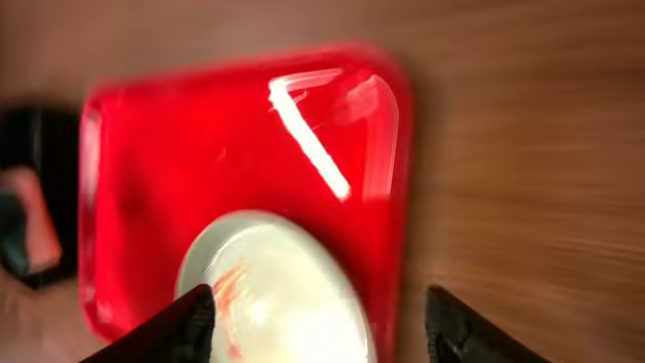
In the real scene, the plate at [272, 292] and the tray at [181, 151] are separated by 16.0 cm, point to point.
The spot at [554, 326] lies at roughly 15.8 cm from the camera.
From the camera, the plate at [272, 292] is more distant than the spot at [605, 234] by 10.2 cm.
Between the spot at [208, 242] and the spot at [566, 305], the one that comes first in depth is the spot at [566, 305].
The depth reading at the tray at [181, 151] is 31.1 cm.
